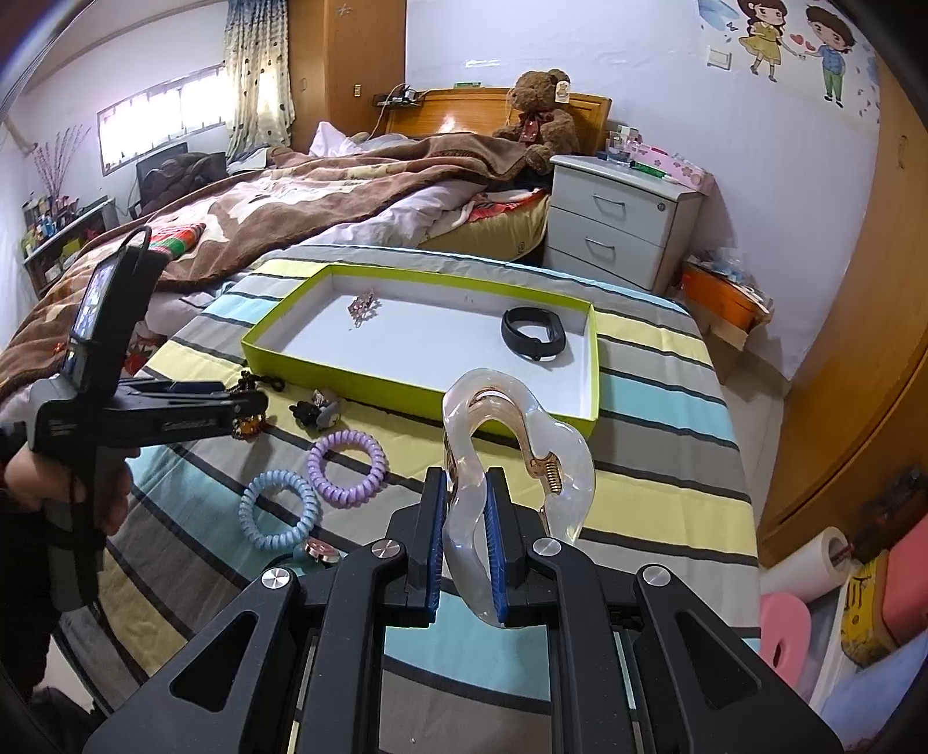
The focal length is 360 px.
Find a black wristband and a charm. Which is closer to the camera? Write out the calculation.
Black wristband: pixel (517, 341), depth ≈ 29.4 cm
Charm: pixel (362, 310), depth ≈ 33.8 cm
Compare the depths: 29.4 < 33.8
Closer: black wristband
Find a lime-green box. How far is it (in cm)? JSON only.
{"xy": [398, 362], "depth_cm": 28.6}
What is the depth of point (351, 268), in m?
0.35
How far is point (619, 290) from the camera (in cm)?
40.3
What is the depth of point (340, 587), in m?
0.06
